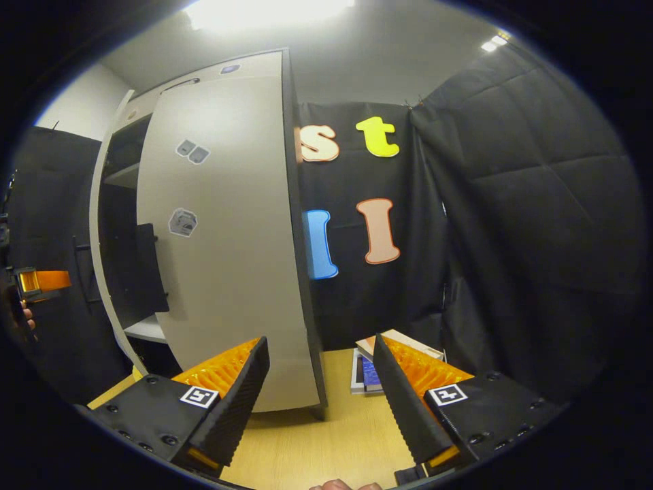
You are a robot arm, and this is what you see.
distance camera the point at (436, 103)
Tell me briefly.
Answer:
It's roughly 27.5 in from the lens.
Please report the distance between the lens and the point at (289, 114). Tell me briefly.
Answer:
Somewhere near 11.2 in.
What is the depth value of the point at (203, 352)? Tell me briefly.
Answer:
I'd say 10.2 in.
